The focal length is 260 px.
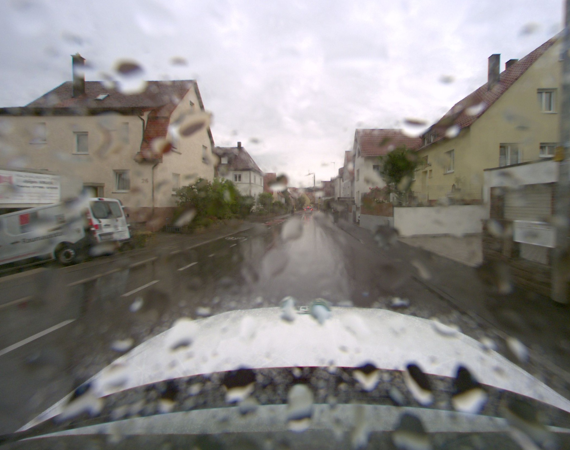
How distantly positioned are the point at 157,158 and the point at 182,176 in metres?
3.30

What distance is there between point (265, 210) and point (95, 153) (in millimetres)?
23815

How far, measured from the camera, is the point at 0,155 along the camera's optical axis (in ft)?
54.4

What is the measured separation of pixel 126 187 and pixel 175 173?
2.87 meters

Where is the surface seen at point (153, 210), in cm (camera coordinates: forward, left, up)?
(1585, 755, 88)

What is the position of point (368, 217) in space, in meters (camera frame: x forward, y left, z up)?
(16.66, -5.43, 0.51)

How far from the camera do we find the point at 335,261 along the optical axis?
7.43 m

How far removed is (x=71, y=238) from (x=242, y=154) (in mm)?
35069

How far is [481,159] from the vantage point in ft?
42.0

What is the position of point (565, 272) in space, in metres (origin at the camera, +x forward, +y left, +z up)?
(3.53, -4.00, -0.67)

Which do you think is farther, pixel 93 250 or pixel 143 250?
pixel 143 250

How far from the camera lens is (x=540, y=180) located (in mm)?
8418

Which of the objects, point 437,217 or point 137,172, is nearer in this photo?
point 437,217

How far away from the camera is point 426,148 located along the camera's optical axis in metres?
18.0

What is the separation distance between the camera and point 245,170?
38388 mm

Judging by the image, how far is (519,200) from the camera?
31.9ft

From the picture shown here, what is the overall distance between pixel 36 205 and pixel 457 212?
16.2m

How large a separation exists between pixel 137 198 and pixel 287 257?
1185 cm

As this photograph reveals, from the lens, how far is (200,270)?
16.6 meters

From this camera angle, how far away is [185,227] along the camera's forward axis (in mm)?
15446

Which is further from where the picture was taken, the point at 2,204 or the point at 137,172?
the point at 137,172

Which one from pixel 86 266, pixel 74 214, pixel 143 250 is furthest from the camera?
pixel 143 250

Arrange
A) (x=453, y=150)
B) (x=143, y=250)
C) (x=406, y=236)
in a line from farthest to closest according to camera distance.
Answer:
(x=453, y=150)
(x=406, y=236)
(x=143, y=250)
